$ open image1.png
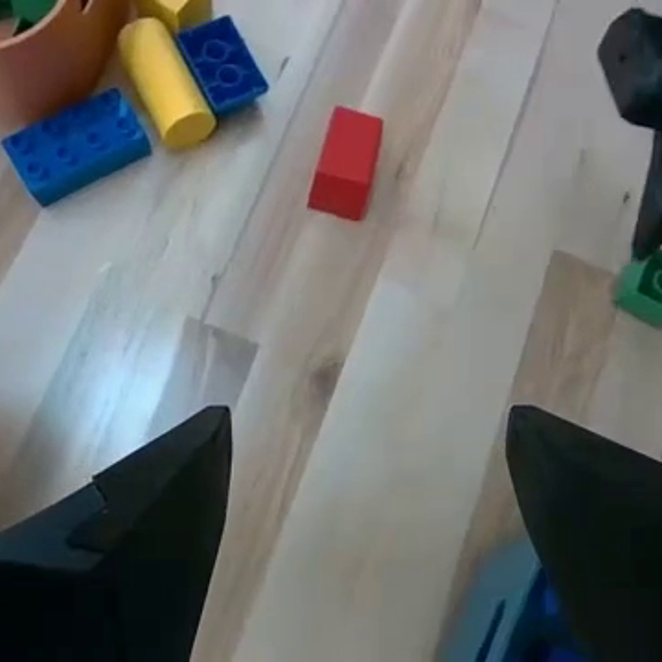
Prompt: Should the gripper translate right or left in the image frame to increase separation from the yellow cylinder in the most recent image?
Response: Right.

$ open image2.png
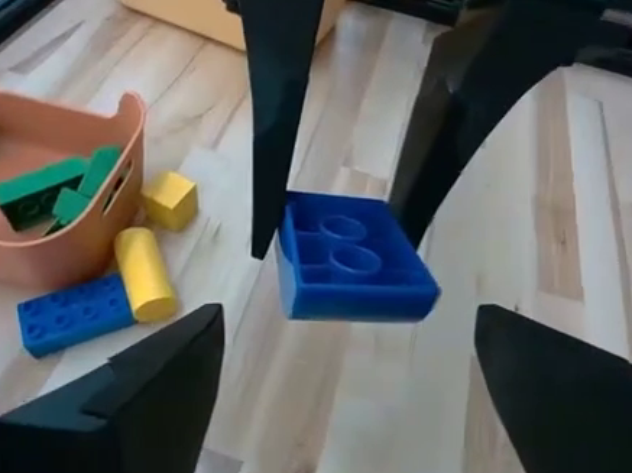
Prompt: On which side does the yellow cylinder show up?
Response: Left.

